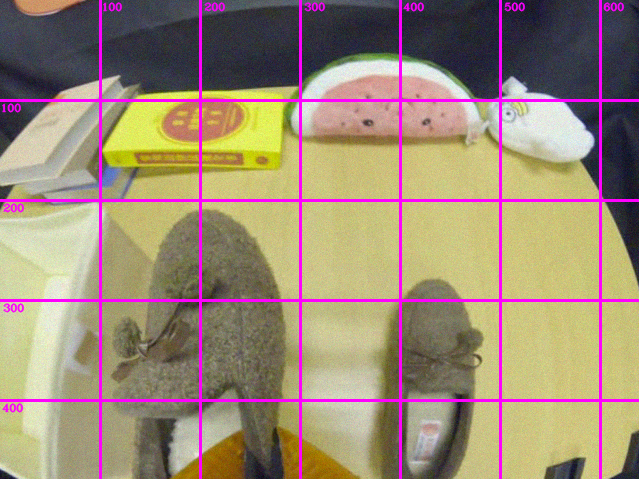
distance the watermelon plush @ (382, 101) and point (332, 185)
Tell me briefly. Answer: Around 6.5 inches.
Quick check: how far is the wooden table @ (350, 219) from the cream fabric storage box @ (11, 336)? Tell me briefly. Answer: About 18.3 inches.
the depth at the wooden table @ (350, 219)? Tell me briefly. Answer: About 17.1 inches from the camera.
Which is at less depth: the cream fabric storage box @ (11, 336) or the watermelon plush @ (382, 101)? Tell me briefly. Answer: The cream fabric storage box is nearer the lens.
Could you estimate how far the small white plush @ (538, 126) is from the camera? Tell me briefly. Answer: Depth: 17.5 inches.
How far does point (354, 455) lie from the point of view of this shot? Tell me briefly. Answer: Roughly 10.4 inches.
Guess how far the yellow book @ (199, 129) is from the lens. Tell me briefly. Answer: 18.5 inches or so.
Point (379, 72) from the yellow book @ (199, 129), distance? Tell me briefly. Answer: Somewhere around 11.2 inches.
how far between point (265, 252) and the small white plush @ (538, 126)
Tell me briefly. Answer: Roughly 19.5 inches.
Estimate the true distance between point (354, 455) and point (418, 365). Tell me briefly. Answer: The distance is about 5.0 inches.
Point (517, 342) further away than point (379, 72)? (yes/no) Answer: No.
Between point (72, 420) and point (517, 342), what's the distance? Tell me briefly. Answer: Approximately 17.6 inches.
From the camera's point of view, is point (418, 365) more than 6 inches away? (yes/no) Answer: Yes.
